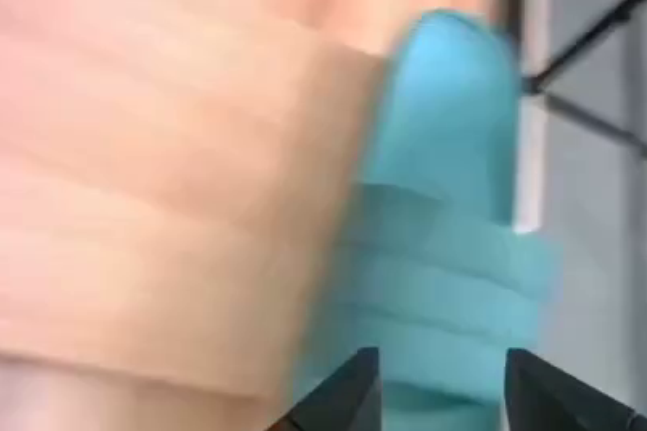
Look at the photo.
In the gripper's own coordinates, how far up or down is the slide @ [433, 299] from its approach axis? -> down: 0.9 in
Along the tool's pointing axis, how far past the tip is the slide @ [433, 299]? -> 3.7 in
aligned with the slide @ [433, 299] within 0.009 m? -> nope
